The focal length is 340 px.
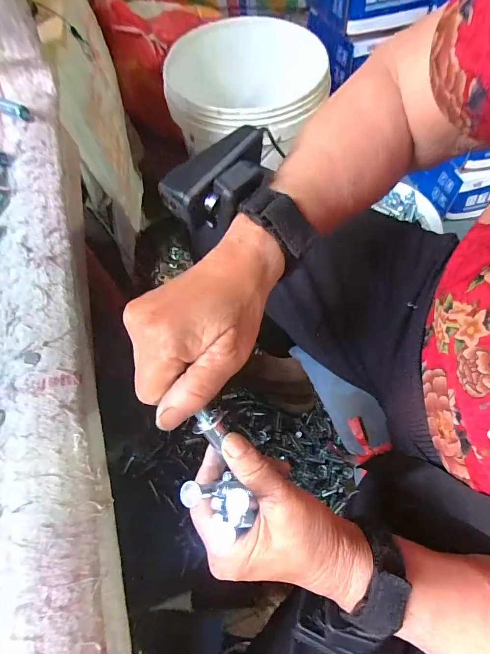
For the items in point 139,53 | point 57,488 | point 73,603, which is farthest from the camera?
point 139,53

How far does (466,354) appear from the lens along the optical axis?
0.22m

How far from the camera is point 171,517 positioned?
24.39 inches

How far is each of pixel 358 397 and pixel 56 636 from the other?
13.68 inches

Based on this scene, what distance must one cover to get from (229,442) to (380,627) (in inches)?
5.43

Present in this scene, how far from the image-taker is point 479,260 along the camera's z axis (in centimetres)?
23.4

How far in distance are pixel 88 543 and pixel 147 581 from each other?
488mm

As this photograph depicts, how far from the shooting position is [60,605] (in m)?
0.18

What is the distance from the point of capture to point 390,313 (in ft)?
1.14

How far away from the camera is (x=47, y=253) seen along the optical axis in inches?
12.46

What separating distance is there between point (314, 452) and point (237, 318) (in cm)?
52.1

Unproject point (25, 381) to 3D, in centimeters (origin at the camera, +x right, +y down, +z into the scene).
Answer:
(-15.8, 4.4, 25.9)

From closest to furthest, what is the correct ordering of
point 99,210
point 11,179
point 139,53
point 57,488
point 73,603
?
point 73,603
point 57,488
point 11,179
point 99,210
point 139,53

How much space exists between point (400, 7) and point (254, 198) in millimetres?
956

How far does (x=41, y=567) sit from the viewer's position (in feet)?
0.64

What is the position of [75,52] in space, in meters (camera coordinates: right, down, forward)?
(-0.248, -0.400, 0.605)

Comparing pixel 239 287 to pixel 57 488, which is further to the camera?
pixel 57 488

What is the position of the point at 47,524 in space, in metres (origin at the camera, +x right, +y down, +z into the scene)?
(-0.122, 0.126, 0.207)

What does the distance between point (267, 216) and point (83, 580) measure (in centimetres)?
24.4

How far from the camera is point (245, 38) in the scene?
768 millimetres

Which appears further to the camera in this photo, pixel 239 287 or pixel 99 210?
pixel 99 210

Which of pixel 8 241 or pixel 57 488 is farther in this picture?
pixel 8 241

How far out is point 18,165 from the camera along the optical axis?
1.207ft
